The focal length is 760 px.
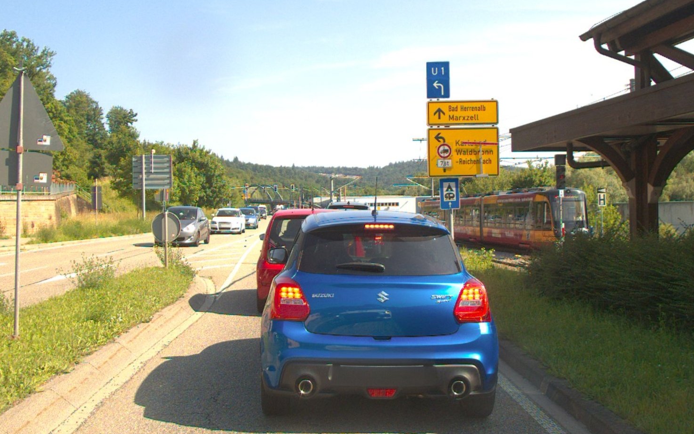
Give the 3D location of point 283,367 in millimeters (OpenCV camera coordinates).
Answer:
(-432, 966, 5154)

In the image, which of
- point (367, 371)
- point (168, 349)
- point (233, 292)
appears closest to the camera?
point (367, 371)

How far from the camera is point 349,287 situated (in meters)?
5.25

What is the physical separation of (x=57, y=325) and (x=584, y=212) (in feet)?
121

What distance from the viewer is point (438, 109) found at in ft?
63.4

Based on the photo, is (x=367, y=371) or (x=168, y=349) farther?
(x=168, y=349)

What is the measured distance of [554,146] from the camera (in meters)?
15.0

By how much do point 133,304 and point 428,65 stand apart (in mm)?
11532

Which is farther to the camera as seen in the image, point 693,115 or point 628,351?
point 693,115

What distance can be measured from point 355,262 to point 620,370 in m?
2.25

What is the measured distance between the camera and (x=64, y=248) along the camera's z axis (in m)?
26.8

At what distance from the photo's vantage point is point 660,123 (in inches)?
421

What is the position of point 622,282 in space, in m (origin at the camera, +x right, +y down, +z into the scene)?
(3.42, 0.78, 9.64)

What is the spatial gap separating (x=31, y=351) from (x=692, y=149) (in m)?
11.1

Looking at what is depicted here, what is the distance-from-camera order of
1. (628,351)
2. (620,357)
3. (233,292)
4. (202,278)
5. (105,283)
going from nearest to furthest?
(620,357), (628,351), (105,283), (233,292), (202,278)

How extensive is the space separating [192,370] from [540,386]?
318 cm

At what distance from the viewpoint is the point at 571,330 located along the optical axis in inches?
329

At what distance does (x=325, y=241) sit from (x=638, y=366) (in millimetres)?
3146

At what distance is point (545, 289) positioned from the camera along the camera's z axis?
12043 mm

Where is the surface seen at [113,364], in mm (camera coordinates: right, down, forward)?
(-2166, 1300, 7009)

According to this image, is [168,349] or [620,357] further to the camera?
[168,349]

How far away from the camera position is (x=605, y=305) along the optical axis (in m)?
10.3

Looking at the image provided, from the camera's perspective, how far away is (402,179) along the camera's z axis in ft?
63.7
